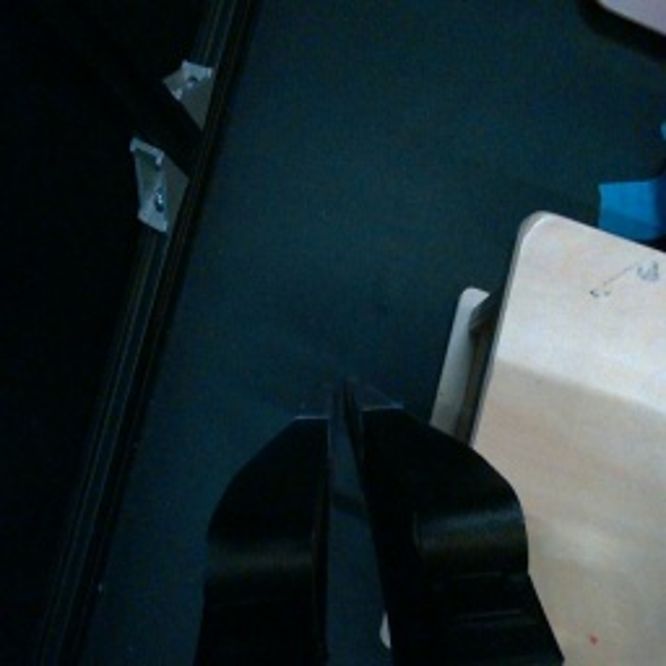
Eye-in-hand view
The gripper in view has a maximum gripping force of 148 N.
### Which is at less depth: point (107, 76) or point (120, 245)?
point (107, 76)

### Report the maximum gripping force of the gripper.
The gripper's maximum gripping force is 148 N.

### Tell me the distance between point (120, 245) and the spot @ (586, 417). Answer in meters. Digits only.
0.229

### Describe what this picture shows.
A black two-fingered gripper reaches over a dark surface, with a pale wooden object on the right, a bit of something blue behind it, and a dark rail with metal brackets on the left.

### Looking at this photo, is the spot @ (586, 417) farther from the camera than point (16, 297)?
No.

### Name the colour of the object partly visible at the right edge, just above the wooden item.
It is blue.

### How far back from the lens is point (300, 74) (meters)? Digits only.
0.253

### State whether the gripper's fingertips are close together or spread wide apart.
The fingertips are close together.

